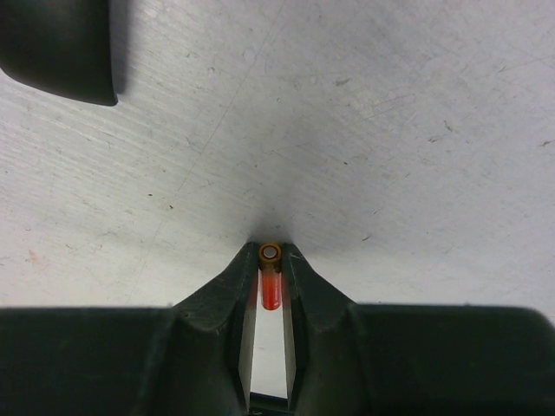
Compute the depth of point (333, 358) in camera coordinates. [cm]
4.5 centimeters
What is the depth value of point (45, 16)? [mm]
70 millimeters
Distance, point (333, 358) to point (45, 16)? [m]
0.085 meters
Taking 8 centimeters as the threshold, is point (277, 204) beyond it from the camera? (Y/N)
Y
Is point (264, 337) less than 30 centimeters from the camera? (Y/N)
Y
